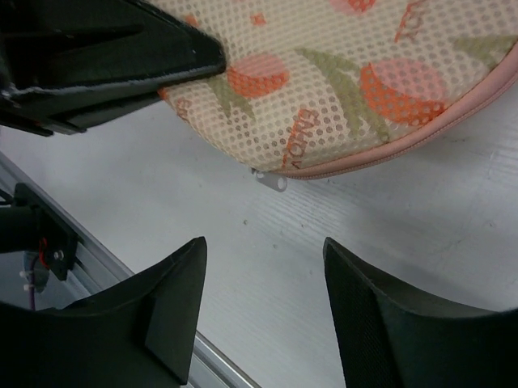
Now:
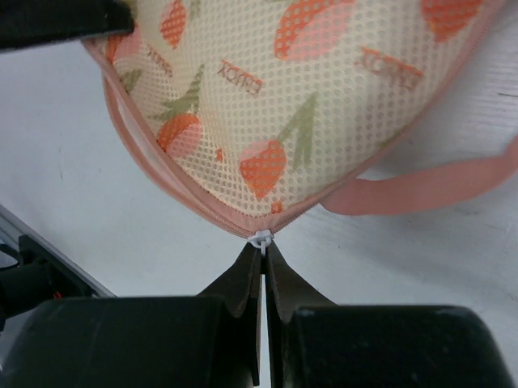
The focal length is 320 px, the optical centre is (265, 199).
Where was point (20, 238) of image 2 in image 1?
[17, 185]
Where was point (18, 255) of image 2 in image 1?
[14, 201]
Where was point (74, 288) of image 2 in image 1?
[64, 234]
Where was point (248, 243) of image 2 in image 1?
on the gripper
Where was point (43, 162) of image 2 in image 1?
hidden
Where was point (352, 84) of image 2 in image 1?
out of view
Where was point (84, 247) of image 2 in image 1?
[81, 194]
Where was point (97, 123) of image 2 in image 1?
hidden
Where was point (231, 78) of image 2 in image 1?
out of view
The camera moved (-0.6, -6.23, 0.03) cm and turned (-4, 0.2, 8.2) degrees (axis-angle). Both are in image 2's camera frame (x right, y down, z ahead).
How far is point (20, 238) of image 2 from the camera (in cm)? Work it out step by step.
Match in image 1: (17, 185)
Lens distortion: small
With the camera's turn undone = (17, 185) rotated by (4, -0.2, -8.2) degrees = (14, 198)
Shift in y = 198 - 238 = -40 px
Pixels from centre = 198 - 199 = -1 px
Depth = (focal length * move down - pixels from centre * move ahead) / shift = (320 * (-6.23) - (-1) * 0.03) / (-40) = (-1993.6 - (-0.03)) / (-40) = -1993.57 / (-40) = 49.8 cm
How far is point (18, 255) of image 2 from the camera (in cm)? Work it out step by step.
Match in image 1: (14, 201)
Lens distortion: small
With the camera's turn undone = (14, 201) rotated by (4, -0.2, -8.2) degrees = (14, 215)
Shift in y = 215 - 255 = -40 px
Pixels from centre = 215 - 199 = 16 px
Depth = (focal length * move down - pixels from centre * move ahead) / shift = (320 * (-6.23) - 16 * 0.03) / (-40) = (-1993.6 - 0.48) / (-40) = -1994.08 / (-40) = 49.9 cm
